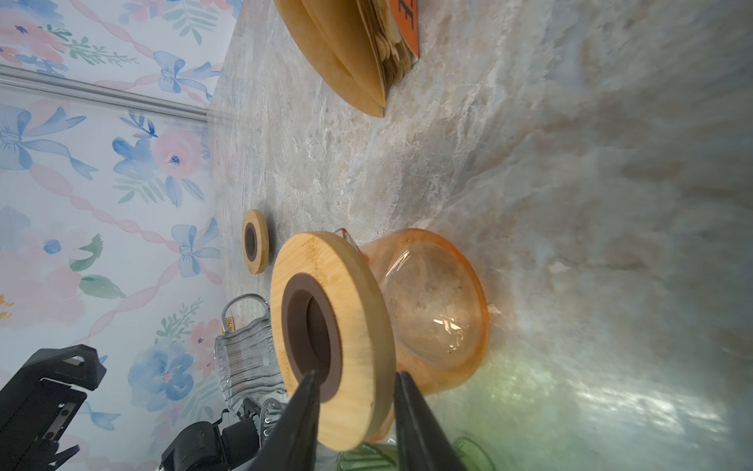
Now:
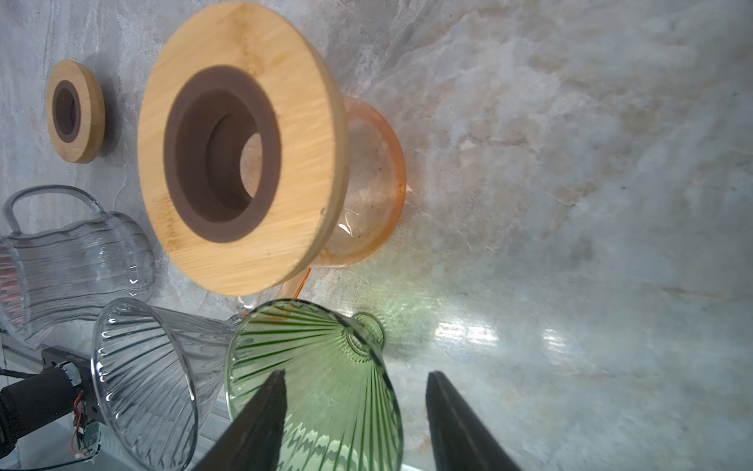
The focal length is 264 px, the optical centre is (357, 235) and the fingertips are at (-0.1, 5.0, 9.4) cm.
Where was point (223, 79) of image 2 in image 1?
[306, 283]
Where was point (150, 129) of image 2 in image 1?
[275, 303]
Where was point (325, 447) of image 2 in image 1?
out of view
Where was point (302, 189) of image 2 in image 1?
[357, 380]
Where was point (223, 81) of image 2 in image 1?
[306, 284]
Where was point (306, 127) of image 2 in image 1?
[355, 332]
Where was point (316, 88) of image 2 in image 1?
[357, 305]
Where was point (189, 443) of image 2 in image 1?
out of view
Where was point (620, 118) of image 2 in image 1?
out of view
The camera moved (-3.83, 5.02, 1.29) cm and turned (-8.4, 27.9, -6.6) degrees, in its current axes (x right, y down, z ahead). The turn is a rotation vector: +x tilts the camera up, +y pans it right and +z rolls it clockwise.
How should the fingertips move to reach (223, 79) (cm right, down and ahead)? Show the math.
Match in image 1: (306, 283)
Lens distortion: small, but non-square pixels can throw off triangulation
Estimated depth ≈ 9.4 cm
Right of the camera ≈ -4.8 cm
Down from the camera ≈ -5.2 cm
From the fingertips = (right, down, depth) - fingertips = (-4.8, -5.2, 9.4) - (-0.1, 5.0, 9.4) = (-4.7, -10.2, 0.0) cm
Is that point where the fingertips would close? no
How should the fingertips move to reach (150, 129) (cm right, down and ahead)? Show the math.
Match in image 1: (275, 303)
Lens distortion: small, but non-square pixels can throw off triangulation
Estimated depth ≈ 11.3 cm
Right of the camera ≈ -8.9 cm
Down from the camera ≈ -4.3 cm
From the fingertips = (right, down, depth) - fingertips = (-8.9, -4.3, 11.3) - (-0.1, 5.0, 9.4) = (-8.8, -9.3, 1.9) cm
Is that point where the fingertips would close? no
